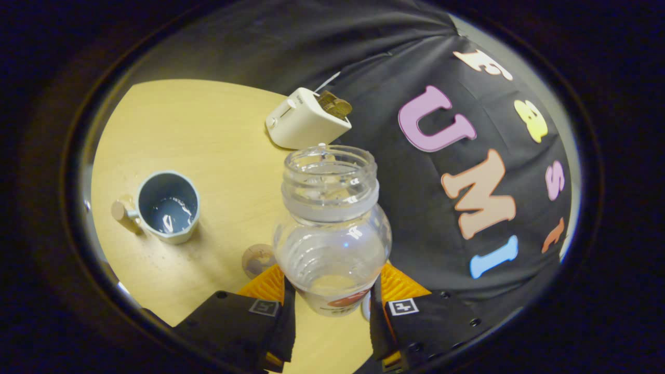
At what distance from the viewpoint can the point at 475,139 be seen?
496mm

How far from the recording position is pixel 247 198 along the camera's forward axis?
1.034ft

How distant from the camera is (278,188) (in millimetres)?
383

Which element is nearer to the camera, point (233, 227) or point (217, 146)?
point (233, 227)

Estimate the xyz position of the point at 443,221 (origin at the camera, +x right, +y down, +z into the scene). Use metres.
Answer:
(0.454, 0.136, 0.616)

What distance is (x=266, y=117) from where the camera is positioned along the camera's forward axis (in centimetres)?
43.9

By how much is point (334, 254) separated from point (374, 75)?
967 mm

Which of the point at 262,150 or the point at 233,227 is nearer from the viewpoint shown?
the point at 233,227

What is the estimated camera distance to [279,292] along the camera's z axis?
8.5 cm

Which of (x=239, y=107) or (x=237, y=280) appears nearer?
(x=237, y=280)

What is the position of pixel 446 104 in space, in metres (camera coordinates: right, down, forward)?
(0.480, -0.449, 0.532)

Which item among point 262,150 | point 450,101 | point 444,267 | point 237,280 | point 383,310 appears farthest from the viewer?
point 444,267

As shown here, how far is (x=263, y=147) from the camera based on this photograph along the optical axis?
40.9cm

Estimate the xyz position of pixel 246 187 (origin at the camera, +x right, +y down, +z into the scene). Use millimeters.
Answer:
(-191, -16, 326)

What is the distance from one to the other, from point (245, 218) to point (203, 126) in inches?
11.59

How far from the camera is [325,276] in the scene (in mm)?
77

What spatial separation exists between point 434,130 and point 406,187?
1.047 feet

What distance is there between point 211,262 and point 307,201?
0.882 ft

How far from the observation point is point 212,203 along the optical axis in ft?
0.839

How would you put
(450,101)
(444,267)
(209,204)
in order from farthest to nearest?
(444,267) → (450,101) → (209,204)

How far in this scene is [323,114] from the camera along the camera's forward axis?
0.390 m

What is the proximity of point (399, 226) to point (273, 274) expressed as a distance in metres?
0.710

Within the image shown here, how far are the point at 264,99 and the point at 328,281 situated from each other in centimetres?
68.8
